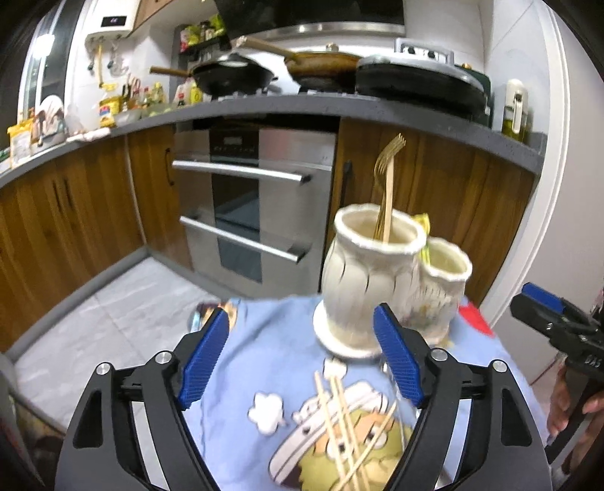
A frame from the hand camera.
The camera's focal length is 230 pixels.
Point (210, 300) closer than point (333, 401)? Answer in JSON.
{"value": false}
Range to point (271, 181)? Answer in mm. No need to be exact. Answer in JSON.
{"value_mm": 561}
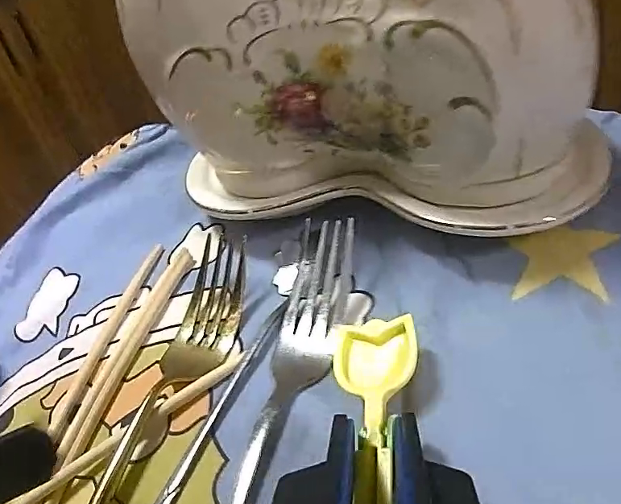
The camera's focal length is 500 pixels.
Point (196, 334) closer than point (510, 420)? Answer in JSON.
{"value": false}
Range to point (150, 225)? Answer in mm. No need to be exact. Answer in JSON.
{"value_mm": 247}
